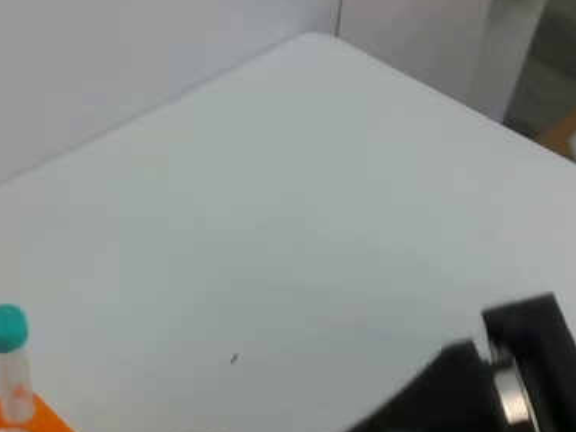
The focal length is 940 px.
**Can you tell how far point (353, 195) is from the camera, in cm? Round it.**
69

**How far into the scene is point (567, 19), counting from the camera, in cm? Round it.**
231

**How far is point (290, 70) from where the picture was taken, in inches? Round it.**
32

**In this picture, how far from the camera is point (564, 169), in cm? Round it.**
75

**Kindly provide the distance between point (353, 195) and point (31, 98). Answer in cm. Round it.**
24

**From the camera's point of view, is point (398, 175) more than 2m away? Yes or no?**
No.

